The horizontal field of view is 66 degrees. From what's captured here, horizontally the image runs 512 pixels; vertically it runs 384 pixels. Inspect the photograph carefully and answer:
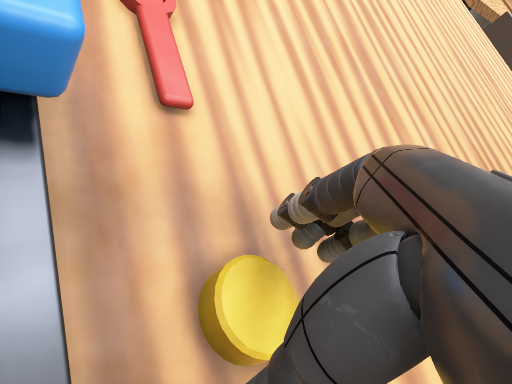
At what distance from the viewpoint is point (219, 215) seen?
194mm

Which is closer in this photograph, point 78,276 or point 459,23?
point 78,276

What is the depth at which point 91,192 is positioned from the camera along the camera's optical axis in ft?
0.529

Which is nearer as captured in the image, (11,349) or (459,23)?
(11,349)

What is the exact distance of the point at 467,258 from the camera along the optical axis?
6.1cm

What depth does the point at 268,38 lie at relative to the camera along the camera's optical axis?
31.2 cm

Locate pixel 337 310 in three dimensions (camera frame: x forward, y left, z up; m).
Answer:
(0.077, -0.016, -0.023)

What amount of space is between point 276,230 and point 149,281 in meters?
0.078

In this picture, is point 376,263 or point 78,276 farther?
point 78,276

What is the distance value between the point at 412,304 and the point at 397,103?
36.7 cm

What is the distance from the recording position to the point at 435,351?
0.211 ft

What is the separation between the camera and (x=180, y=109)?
0.706 ft

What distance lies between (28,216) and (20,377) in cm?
4.5

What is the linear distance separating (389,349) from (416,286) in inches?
0.51

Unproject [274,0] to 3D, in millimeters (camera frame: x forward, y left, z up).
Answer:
(352, -17, 172)

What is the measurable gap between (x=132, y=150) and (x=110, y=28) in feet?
0.261

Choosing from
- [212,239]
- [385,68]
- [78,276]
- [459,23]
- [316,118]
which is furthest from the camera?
[459,23]

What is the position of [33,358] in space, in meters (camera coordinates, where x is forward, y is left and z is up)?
(0.102, 0.058, -0.043)

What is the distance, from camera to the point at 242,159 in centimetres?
22.4

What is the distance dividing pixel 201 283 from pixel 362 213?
9.2 cm

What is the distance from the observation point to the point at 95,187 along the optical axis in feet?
0.536

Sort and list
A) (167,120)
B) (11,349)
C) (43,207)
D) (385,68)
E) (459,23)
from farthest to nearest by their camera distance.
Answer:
(459,23)
(385,68)
(167,120)
(43,207)
(11,349)

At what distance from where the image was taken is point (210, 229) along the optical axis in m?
0.187
